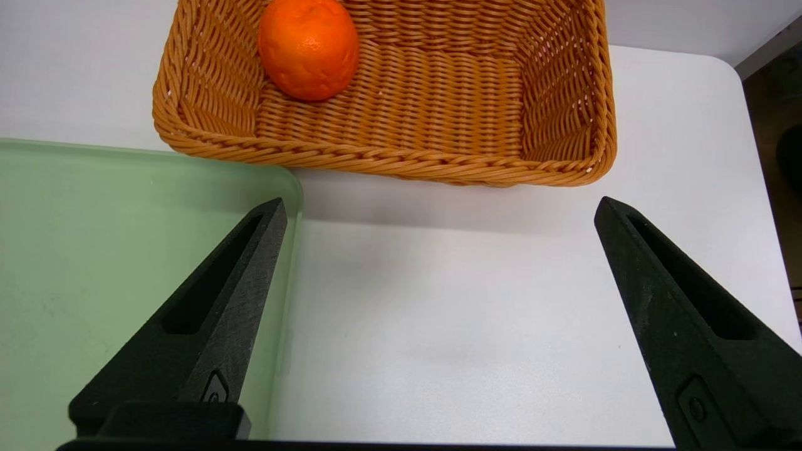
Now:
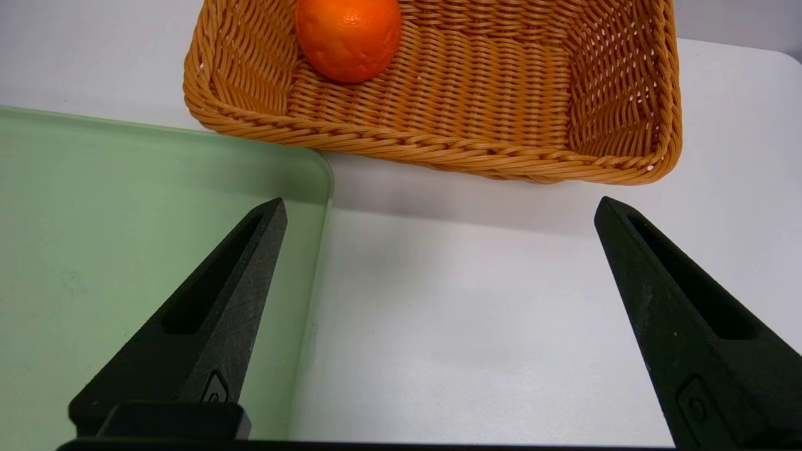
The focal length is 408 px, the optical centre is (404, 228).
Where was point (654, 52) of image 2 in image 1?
[590, 64]
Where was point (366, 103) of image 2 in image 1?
[331, 119]
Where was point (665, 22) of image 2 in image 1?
[599, 36]
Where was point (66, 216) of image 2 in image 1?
[43, 240]
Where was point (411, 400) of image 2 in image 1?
[384, 397]
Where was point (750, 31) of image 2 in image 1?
[684, 39]
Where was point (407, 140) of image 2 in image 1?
[365, 154]
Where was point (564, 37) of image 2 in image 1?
[514, 50]
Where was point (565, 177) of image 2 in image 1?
[515, 181]
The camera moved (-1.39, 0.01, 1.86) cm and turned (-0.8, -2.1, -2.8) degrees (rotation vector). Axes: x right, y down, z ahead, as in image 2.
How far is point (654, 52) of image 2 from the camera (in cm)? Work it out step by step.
Match in image 1: (590, 64)
Lens distortion: small
Without the rotation = (590, 64) rotated by (0.8, 2.1, 2.8) degrees = (618, 64)
Disparity in x = 618 - 654 = -36 px
Pixels from centre = 618 - 404 = 214 px
Depth = (focal length * move right - pixels from centre * move ahead) / disparity = (408 * (-1.39) - 214 * 1.86) / (-36) = (-567.12 - 398.04) / (-36) = -965.16 / (-36) = 26.8 cm
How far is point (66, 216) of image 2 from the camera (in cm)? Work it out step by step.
Match in image 1: (43, 240)
Lens distortion: small
Without the rotation = (43, 240) rotated by (0.8, 2.1, 2.8) degrees = (69, 217)
Disparity in x = 69 - 66 = 3 px, too small to triangulate
Depth ~ 29.2 cm
